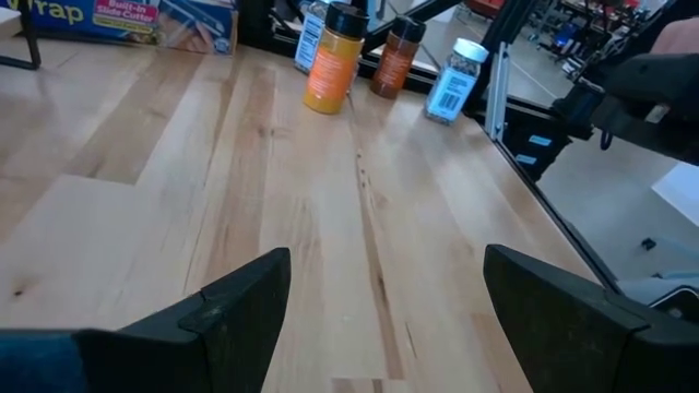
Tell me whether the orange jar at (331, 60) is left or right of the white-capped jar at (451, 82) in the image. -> Left.
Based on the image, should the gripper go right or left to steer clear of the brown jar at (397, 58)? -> Left.
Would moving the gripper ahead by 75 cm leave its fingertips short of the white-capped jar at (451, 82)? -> No.
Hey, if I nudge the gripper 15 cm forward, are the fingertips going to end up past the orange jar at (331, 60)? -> No.
